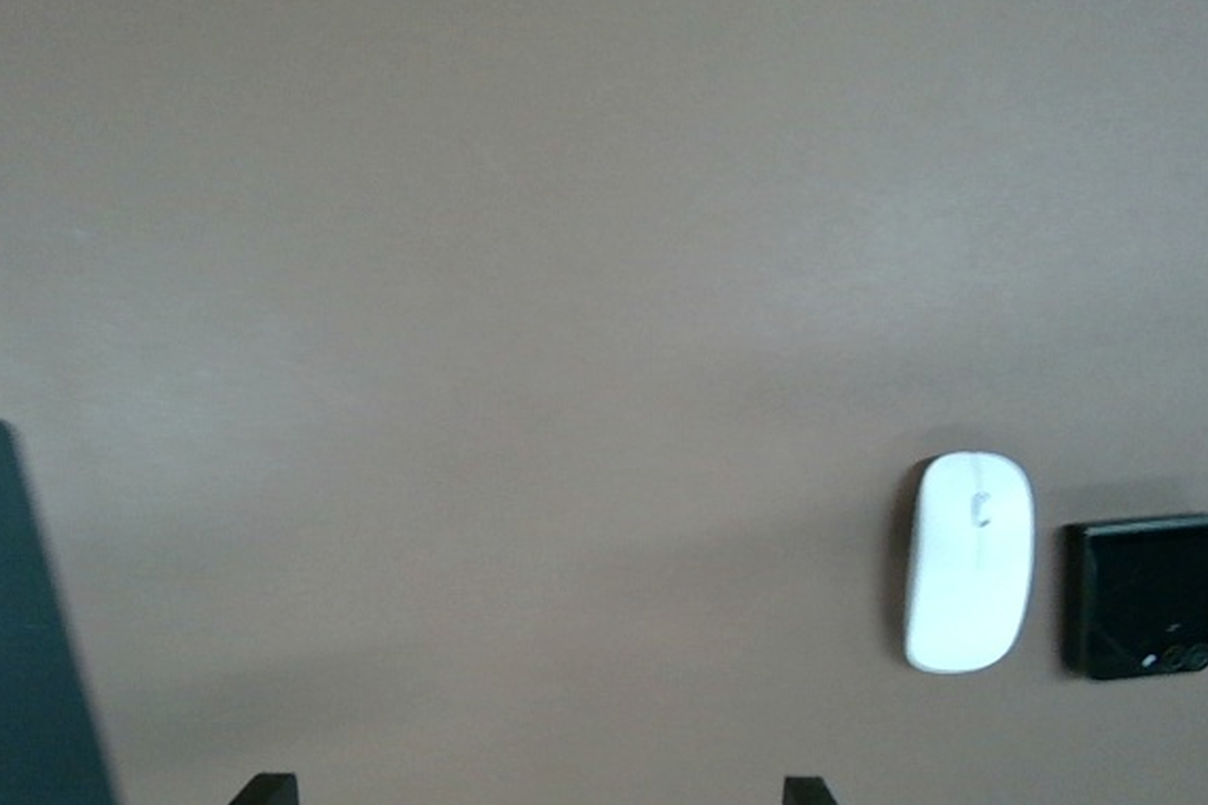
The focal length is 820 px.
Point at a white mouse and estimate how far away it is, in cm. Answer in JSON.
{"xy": [969, 587], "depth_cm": 40.0}
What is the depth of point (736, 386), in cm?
39.9
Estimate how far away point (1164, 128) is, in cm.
39.2
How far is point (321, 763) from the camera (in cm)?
41.8
